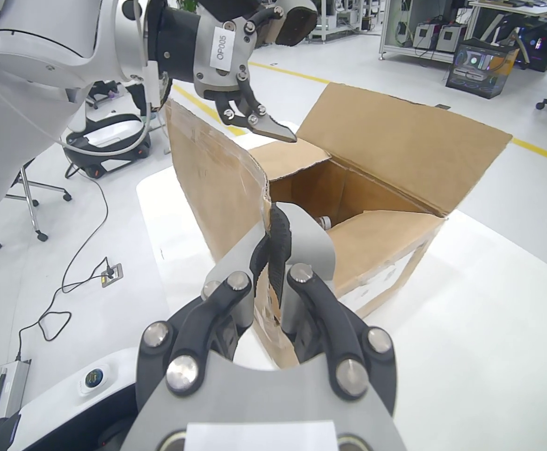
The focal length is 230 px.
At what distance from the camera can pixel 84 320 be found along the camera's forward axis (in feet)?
3.532

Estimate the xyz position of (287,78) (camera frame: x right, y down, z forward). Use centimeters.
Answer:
(17.0, -200.0, 297.6)

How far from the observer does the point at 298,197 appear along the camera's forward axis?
47.9cm

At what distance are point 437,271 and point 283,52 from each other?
15.984 feet

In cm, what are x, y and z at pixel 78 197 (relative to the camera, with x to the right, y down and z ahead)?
(-164.3, -23.5, 179.4)

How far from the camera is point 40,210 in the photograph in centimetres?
176.4

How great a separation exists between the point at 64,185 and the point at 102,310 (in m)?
1.565

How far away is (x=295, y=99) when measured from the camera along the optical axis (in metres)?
2.465

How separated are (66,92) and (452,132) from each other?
0.425 m

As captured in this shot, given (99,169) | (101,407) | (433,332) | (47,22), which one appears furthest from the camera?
(99,169)

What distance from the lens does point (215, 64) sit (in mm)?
195

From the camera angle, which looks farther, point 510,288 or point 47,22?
point 510,288

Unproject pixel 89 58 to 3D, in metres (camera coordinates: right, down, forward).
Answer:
(-0.153, -0.138, 0.168)

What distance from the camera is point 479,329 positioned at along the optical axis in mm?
316

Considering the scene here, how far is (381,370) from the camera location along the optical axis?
0.063 meters

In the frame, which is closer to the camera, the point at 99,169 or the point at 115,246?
the point at 115,246

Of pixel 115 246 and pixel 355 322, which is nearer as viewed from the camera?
pixel 355 322

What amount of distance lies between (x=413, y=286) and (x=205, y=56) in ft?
1.422

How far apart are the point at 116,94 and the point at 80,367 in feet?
13.313

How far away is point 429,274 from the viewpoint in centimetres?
38.4

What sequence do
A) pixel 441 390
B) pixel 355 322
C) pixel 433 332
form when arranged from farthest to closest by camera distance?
pixel 433 332 > pixel 441 390 > pixel 355 322

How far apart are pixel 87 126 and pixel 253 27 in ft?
7.712

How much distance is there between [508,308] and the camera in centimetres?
32.6
